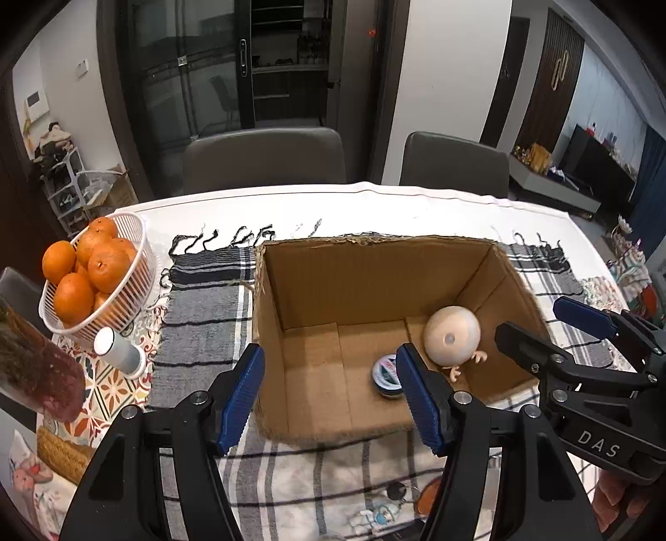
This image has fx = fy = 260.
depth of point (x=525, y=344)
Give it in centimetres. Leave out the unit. 9.9
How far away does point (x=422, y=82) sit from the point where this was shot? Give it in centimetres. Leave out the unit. 92.6
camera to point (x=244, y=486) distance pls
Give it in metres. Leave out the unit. 0.196
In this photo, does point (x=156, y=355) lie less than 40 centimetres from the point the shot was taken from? Yes
